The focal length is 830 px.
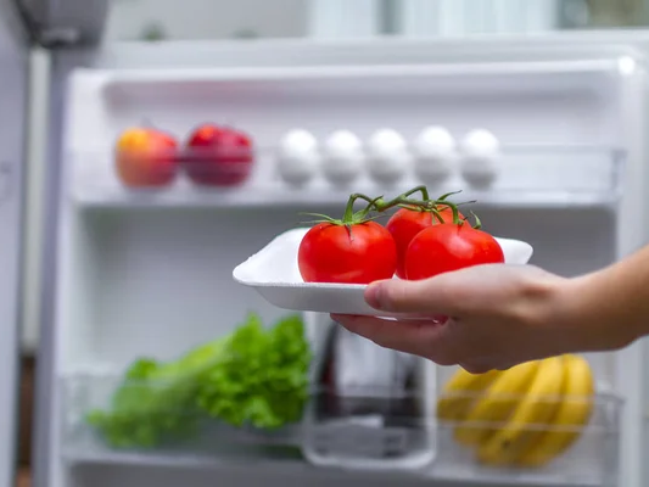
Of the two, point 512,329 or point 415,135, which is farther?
point 415,135

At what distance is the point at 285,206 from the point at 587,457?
60 cm

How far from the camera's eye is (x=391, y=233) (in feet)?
2.33

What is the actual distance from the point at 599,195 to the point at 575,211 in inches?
5.6

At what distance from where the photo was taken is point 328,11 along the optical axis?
6.20 ft

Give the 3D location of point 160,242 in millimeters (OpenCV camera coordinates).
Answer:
(-283, -1, 1427)

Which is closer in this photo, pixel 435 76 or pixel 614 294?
pixel 614 294

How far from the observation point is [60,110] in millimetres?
1364

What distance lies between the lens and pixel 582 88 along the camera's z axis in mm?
1301

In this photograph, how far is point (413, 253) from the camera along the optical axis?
2.07ft

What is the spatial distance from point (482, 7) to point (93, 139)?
97cm

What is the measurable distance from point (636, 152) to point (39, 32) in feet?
3.10

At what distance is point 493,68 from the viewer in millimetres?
1255

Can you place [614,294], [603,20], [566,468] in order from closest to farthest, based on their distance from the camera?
[614,294]
[566,468]
[603,20]

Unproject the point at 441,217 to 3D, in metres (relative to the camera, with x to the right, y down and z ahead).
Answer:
(0.09, -0.02, 0.67)

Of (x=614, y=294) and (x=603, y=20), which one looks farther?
(x=603, y=20)

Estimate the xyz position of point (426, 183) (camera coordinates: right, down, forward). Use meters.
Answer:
(0.15, -0.09, 1.25)

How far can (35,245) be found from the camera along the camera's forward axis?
78.6 inches

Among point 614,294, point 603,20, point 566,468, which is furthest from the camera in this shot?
point 603,20

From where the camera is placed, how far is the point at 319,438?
49.0 inches

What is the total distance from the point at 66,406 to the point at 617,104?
0.96 metres

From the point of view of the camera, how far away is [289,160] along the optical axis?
49.4 inches

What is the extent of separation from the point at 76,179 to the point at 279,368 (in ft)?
1.45
